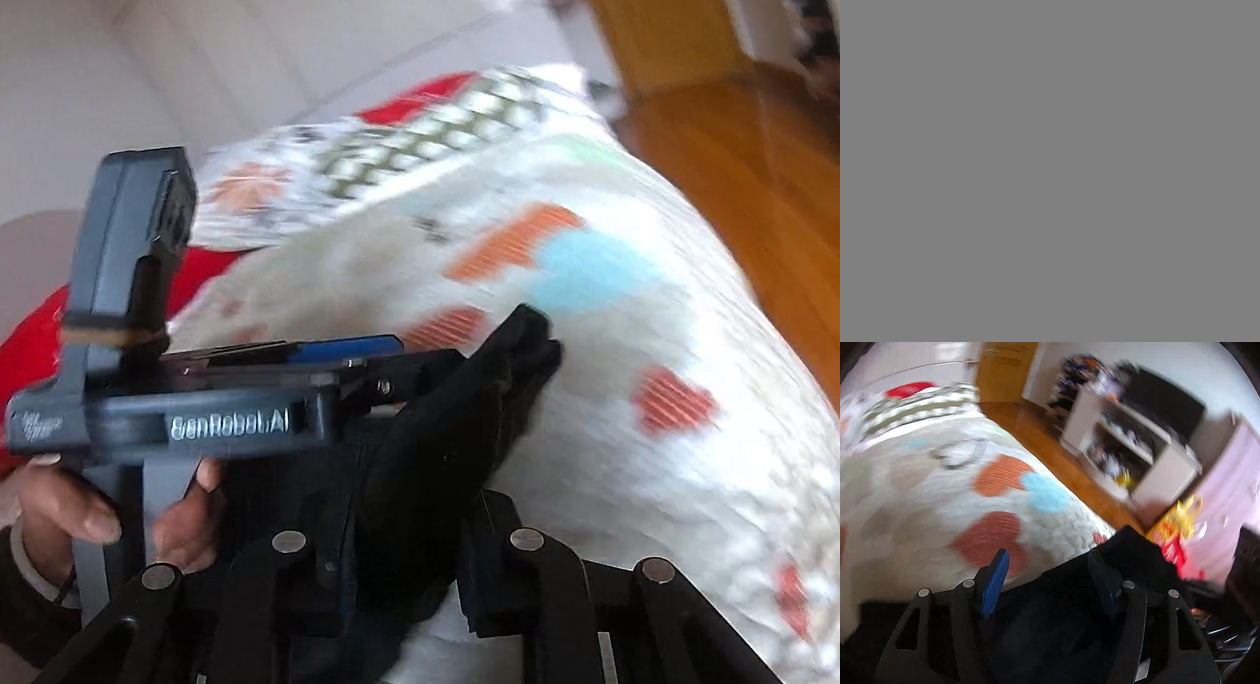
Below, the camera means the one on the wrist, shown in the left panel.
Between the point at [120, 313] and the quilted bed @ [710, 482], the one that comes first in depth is the point at [120, 313].
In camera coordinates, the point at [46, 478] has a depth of 11.3 cm.
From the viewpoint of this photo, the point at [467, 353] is 27.2 cm away.
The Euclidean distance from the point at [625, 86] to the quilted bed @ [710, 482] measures 284.3 cm.
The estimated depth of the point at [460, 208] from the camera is 45.7 cm.
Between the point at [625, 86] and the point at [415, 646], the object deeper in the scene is the point at [625, 86].
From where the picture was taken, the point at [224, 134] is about 217.0 cm away.
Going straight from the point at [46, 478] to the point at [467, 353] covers 23.7 cm.
